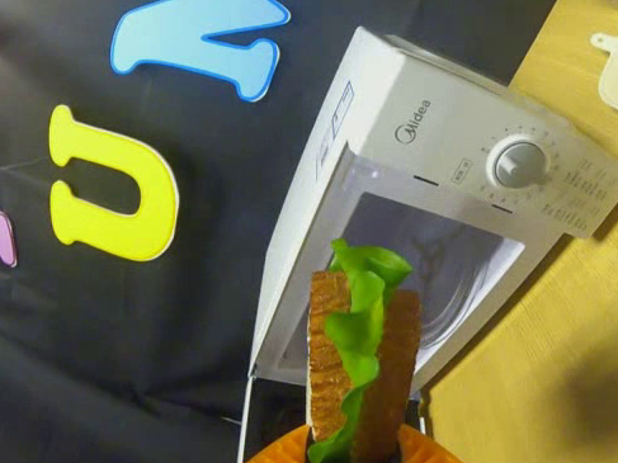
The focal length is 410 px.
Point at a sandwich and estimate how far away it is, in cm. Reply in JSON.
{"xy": [362, 310], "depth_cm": 10.7}
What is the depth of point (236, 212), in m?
0.69
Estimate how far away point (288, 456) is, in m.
0.10
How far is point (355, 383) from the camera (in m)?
0.10
